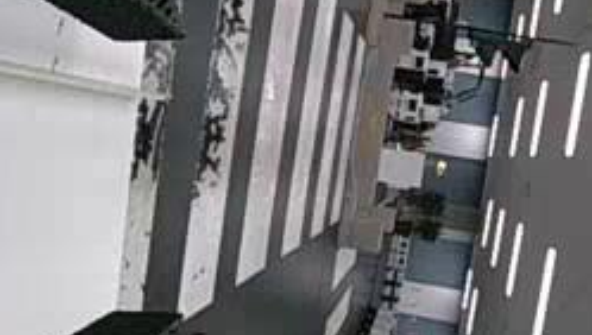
[request] please estimate depth for the spot at (526, 103)
Answer in meters.
[reply] ~9.4 metres
[request] Between the spot at (341, 184) and the spot at (412, 253), which is further from where the shot was taken?
[reply] The spot at (412, 253)
[request] The spot at (507, 13) is less than 20 metres from camera, true? (Y/N)
[reply] Y
[request] How far away from the viewer does the spot at (262, 293) sit? Answer in meters.
[reply] ~3.9 metres
